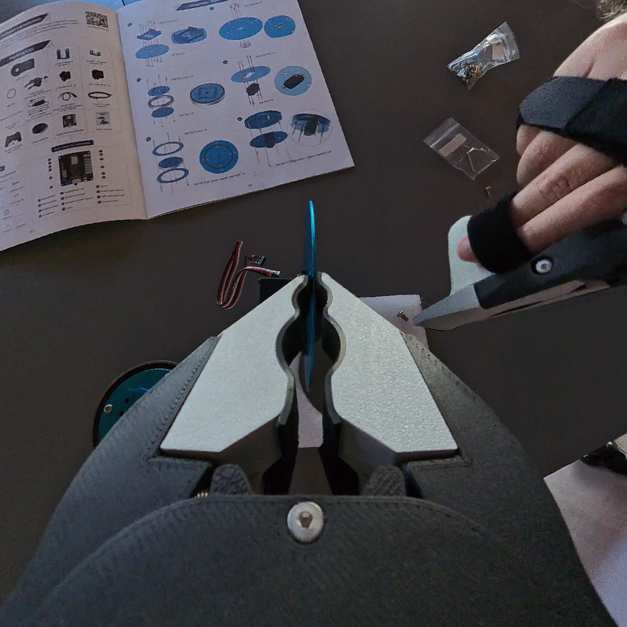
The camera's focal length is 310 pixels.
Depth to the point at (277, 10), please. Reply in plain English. The depth is 0.352 m.
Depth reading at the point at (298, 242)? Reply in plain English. I'd estimate 0.289 m.
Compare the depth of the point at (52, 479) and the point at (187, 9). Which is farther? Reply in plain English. The point at (187, 9) sits farther back.
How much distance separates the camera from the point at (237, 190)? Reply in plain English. The point at (237, 190) sits about 0.303 m away.
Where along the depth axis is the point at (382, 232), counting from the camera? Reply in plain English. I'd say 0.288 m.
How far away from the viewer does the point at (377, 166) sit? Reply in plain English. Its depth is about 0.304 m.
